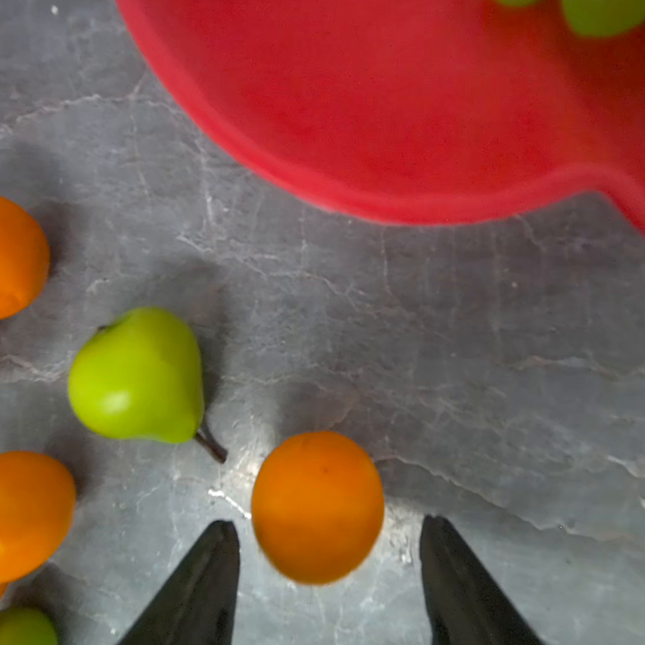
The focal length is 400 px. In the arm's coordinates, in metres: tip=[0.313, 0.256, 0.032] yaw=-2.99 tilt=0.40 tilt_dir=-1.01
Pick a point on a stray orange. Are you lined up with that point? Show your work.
Stray orange: at (318, 487)
Where the gripper would land: (323, 539)
Gap right in the image ≈ 0.000 m
Gap up in the image ≈ 0.014 m
Image right, in the arm's axes = (cos(yaw), sin(yaw)) = (cos(-2.99), sin(-2.99)) = (-0.989, -0.151)
Image up, in the arm's axes = (-sin(yaw), cos(yaw)) = (0.151, -0.989)
Move = gap right × image right + gap up × image up = 0.000 × (-0.989, -0.151) + 0.014 × (0.151, -0.989) = (0.002, -0.014) m
Target = tip + move = (0.313, 0.256) + (0.002, -0.014) = (0.315, 0.242) m
Distance to move = √(0.002² + (-0.014)²) = 0.014 m
Lined up (within 0.02 m)? 0.014 < 0.02, so yes
